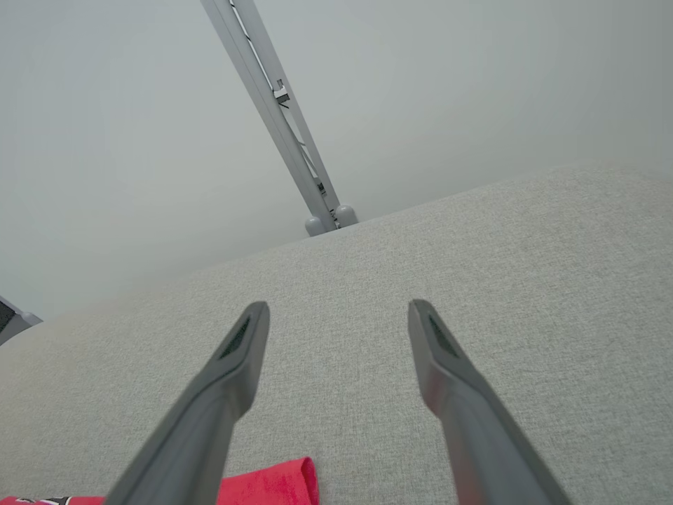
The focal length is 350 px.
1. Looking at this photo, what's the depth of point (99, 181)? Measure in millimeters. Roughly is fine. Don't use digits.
Seven hundred eight millimetres.
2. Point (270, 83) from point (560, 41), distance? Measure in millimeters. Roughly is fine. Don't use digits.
Four hundred forty-two millimetres.
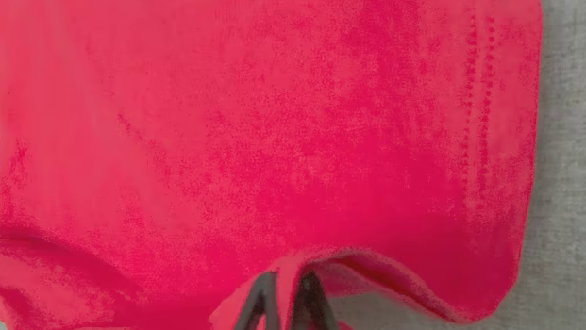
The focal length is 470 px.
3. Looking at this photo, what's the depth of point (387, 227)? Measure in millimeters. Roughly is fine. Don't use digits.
One hundred fifty-three millimetres.
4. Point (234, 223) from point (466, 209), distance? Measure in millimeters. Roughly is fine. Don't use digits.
Ninety-six millimetres.
